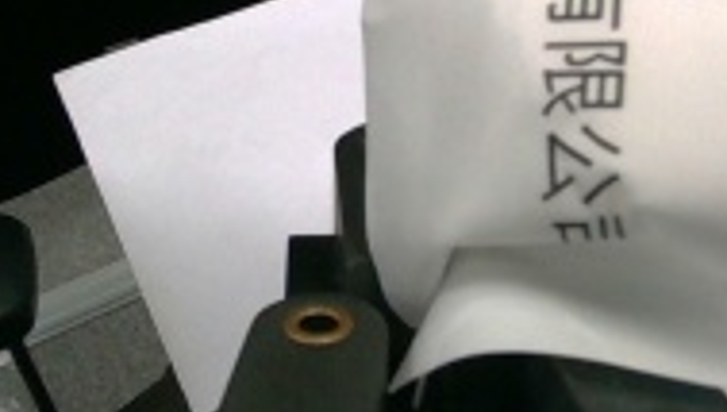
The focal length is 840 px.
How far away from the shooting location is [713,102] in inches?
2.52

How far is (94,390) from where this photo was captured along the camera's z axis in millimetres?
1144

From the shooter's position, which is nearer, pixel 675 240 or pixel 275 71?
pixel 675 240

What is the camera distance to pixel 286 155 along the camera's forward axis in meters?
0.329

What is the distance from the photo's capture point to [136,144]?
0.354 m

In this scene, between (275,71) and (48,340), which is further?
(48,340)

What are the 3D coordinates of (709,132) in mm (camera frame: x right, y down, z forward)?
(26, -6, 64)

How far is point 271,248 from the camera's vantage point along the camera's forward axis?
28.6cm

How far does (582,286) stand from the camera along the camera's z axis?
0.072m

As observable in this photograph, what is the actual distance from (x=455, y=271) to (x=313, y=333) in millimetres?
14

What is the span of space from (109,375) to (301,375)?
3.807ft

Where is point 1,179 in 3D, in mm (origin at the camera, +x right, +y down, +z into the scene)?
(-465, -35, 1057)

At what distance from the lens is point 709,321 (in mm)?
71

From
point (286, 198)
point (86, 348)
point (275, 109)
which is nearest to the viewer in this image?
point (286, 198)

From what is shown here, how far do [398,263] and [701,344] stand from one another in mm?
27

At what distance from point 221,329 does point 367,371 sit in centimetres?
19.8

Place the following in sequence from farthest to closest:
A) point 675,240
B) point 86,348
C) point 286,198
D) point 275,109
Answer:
point 86,348 > point 275,109 > point 286,198 > point 675,240

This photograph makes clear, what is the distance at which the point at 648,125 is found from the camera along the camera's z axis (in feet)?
0.214

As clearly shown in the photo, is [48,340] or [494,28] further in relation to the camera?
[48,340]

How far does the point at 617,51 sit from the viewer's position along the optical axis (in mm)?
65

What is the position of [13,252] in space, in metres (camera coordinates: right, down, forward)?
(-0.167, 0.022, 0.395)
